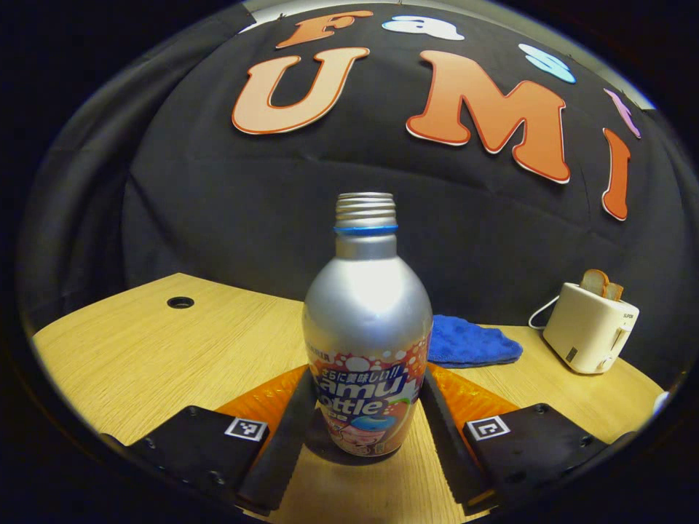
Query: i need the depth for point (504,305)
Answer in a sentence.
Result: Its depth is about 40.9 cm.
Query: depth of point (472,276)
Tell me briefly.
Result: Roughly 39.0 cm from the viewpoint.
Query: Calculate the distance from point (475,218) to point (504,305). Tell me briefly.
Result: approx 22.9 cm
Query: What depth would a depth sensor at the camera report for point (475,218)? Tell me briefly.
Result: Looks like 35.3 cm.
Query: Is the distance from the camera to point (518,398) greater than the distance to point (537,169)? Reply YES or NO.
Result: NO.
